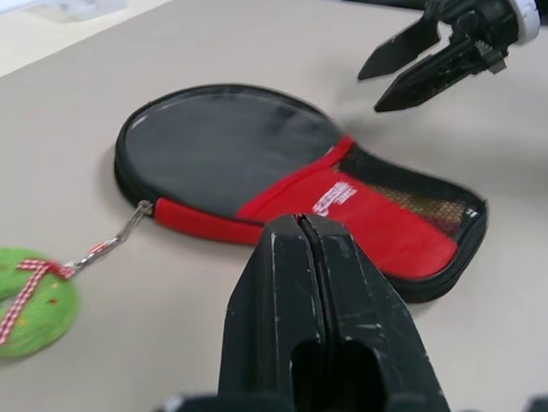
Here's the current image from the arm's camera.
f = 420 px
How far away from the viewer does the spot at (x=513, y=28) sit (inches)? Digits only.

11.5

Which of these is closer to the viewer: the spot at (x=166, y=225) or the spot at (x=87, y=10)?

spot at (x=166, y=225)

How much farther away does the spot at (x=276, y=169) sit than the spot at (x=18, y=295) (inches)? Digits only.

3.7

Camera distance of the spot at (x=354, y=293) (inches)? Digits only.

2.6

How far off is the spot at (x=285, y=186) from whoever took this picture (inches)? Digits only.

11.4

Q: distance between the spot at (x=354, y=293) and the spot at (x=18, y=295) (inches)? Digits only.

8.1

